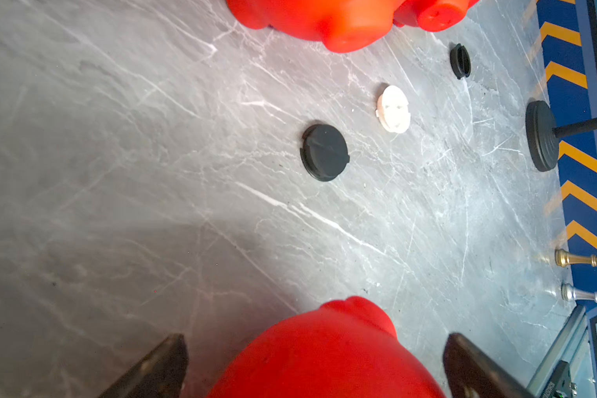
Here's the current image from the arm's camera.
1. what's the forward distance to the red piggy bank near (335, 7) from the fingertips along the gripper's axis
7.1 cm ahead.
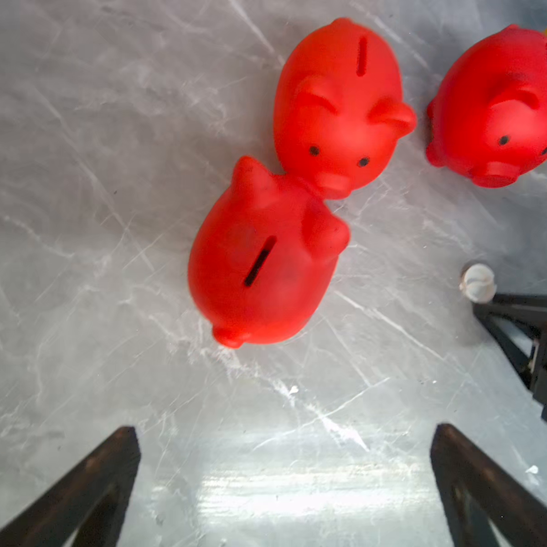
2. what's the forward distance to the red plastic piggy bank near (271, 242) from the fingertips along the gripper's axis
11.0 cm ahead.
